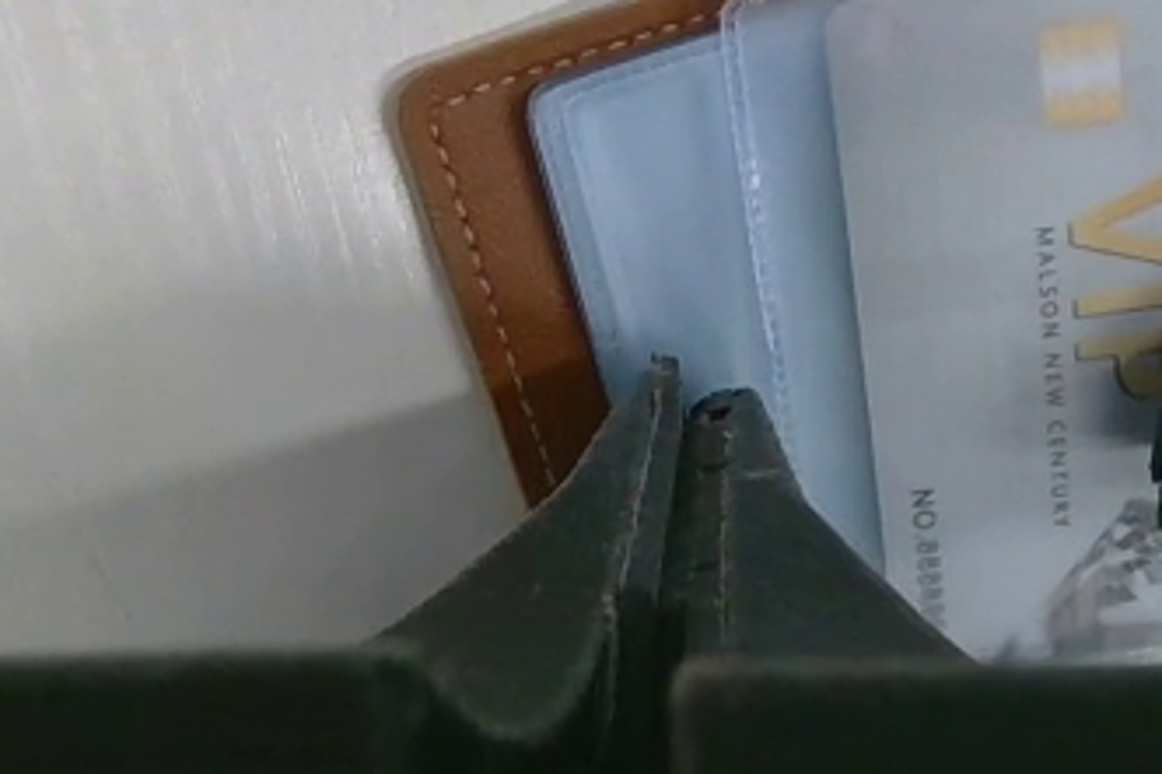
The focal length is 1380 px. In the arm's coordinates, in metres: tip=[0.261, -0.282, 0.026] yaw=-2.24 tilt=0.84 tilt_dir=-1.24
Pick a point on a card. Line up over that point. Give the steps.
Card: at (1083, 145)
Where the gripper would land: (659, 392)
Offset right in the image ~ 0.034 m
Offset up in the image ~ 0.029 m
Image right, in the arm's axes = (cos(yaw), sin(yaw)) = (cos(-2.24), sin(-2.24)) = (-0.620, -0.784)
Image up, in the arm's axes = (-sin(yaw), cos(yaw)) = (0.784, -0.620)
Move = offset right * image right + offset up * image up = 0.034 * (-0.620, -0.784) + 0.029 * (0.784, -0.620) = (0.002, -0.045) m
Target = tip + move = (0.261, -0.282) + (0.002, -0.045) = (0.263, -0.327) m
Length of the move = sqrt(0.002**2 + (-0.045)**2) = 0.045 m
Lined up before the move (within 0.02 m)? 0.045 >= 0.02, so no
